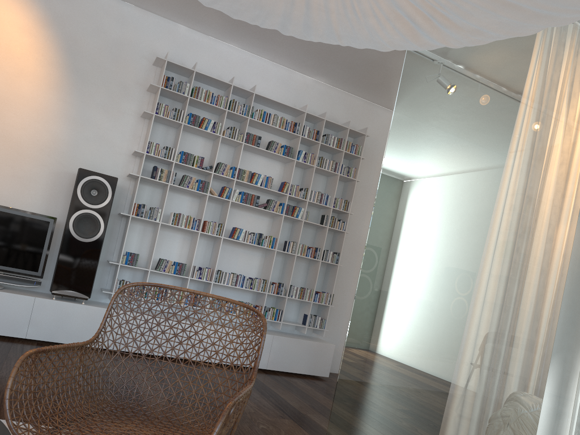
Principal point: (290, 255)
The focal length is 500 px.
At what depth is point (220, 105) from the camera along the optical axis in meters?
4.29

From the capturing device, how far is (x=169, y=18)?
426 cm

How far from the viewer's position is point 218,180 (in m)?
4.52

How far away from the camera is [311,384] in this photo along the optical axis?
431 centimetres

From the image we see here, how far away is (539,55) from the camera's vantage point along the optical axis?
1817mm

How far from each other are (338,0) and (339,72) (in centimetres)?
374

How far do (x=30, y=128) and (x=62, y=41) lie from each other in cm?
74

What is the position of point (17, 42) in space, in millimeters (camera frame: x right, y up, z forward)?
(-2082, 1626, 3824)

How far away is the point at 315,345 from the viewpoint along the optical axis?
4.60 metres

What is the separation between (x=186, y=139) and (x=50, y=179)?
115 cm

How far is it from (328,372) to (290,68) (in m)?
2.89

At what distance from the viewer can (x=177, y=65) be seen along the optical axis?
4.14 metres

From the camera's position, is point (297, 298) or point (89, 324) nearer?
point (89, 324)

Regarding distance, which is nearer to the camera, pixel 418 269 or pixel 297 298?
pixel 418 269

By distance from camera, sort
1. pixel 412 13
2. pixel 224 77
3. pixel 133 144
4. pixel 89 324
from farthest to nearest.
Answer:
pixel 224 77 → pixel 133 144 → pixel 89 324 → pixel 412 13

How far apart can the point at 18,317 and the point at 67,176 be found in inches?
45.9

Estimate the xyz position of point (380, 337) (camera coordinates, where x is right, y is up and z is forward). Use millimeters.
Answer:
(419, -381, 2307)

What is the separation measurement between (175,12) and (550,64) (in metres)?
3.28

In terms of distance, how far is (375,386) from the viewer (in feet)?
7.44

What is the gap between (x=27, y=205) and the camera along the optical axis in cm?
391

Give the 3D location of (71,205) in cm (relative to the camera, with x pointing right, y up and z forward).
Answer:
(-163, 37, 374)

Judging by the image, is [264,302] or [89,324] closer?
[89,324]

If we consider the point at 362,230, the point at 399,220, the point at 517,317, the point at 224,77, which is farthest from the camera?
the point at 362,230
